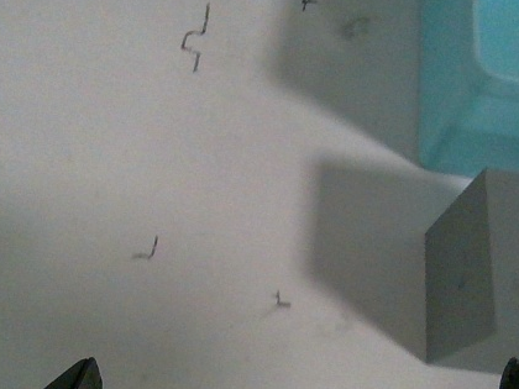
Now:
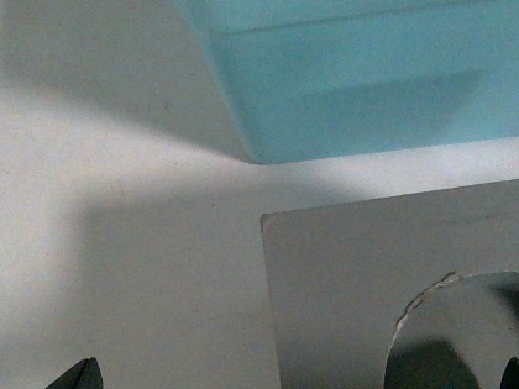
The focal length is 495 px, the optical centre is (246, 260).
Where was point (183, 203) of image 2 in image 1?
[379, 176]
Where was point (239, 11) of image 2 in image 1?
[499, 88]
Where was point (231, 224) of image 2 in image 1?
[405, 194]
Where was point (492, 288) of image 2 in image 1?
out of view
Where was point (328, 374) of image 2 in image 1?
[509, 231]
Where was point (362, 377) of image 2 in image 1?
out of view
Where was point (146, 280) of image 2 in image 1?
[353, 210]
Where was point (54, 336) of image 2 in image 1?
[296, 225]
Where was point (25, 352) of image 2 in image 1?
[277, 229]
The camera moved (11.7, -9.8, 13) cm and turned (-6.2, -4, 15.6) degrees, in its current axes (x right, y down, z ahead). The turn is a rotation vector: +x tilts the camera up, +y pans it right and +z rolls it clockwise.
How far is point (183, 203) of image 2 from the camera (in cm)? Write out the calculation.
In image 1: (379, 176)
Lens distortion: small
Without the rotation = (379, 176) rotated by (6.2, 4, -15.6) degrees = (384, 78)
Shift in x = 384 - 183 = 201 px
Pixels from centre = 384 - 246 = 138 px
Depth = (focal length × move right - pixels from centre × move ahead) / shift = (495 × 11.7 - 138 × 13) / 201 = (5791.5 - 1794) / 201 = 3997.5 / 201 = 19.9 cm
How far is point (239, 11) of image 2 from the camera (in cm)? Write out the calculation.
In image 1: (499, 88)
Lens distortion: small
Without the rotation = (499, 88) rotated by (6.2, 4, -15.6) degrees = (490, -56)
Shift in x = 490 - 239 = 251 px
Pixels from centre = 490 - 246 = 244 px
Depth = (focal length × move right - pixels from centre × move ahead) / shift = (495 × 11.7 - 244 × 13) / 251 = (5791.5 - 3172) / 251 = 2619.5 / 251 = 10.4 cm
